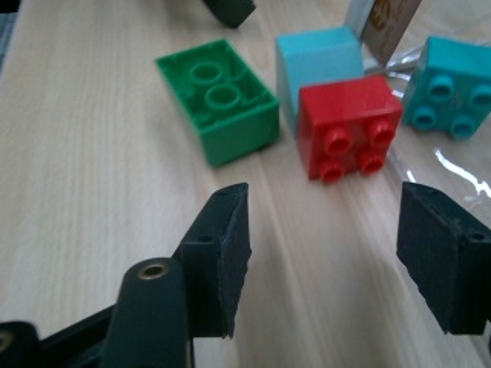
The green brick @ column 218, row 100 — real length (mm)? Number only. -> 49
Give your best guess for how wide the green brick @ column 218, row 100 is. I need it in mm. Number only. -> 29
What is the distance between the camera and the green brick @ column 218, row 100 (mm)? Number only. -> 128
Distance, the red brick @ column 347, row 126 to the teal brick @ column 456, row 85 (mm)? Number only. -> 49
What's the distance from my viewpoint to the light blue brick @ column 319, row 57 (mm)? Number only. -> 126
